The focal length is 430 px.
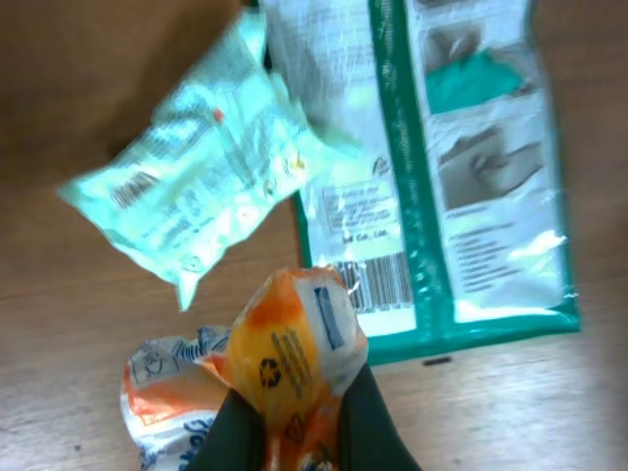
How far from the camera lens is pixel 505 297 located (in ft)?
0.740

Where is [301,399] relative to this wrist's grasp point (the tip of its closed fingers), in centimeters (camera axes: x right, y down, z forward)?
(0.4, -0.7, -2.5)

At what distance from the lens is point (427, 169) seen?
0.213m

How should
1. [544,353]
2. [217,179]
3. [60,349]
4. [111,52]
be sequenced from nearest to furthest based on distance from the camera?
1. [217,179]
2. [111,52]
3. [60,349]
4. [544,353]

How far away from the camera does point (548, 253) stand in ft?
0.735

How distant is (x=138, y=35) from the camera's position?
0.675 feet

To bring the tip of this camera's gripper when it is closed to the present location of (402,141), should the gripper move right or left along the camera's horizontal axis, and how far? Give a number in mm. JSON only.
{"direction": "right", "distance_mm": 48}

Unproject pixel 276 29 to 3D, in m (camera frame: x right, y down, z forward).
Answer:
(-0.018, -0.096, 0.197)

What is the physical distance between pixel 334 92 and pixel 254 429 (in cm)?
16.8

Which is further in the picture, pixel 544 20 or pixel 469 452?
pixel 469 452

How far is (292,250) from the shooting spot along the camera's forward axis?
9.10 inches

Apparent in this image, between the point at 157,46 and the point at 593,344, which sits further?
the point at 593,344

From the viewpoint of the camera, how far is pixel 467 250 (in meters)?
0.221

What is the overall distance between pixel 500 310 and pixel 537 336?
0.027m

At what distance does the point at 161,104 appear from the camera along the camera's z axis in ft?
0.696

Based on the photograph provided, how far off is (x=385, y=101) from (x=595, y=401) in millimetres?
224

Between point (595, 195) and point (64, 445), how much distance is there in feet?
1.100

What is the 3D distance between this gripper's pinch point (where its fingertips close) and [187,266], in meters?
0.114

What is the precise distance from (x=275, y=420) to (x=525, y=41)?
21.9 cm

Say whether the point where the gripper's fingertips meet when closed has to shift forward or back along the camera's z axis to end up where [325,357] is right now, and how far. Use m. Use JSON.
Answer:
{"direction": "back", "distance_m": 0.022}

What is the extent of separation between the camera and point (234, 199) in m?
0.186

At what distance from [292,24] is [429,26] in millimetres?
65

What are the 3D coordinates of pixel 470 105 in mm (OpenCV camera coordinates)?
(76, -64, 212)

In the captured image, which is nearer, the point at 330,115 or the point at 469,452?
the point at 330,115

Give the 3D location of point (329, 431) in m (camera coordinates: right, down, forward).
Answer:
(0.002, 0.031, 0.067)

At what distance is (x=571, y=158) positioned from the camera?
0.780 feet

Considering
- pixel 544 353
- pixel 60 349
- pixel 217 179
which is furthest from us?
pixel 544 353
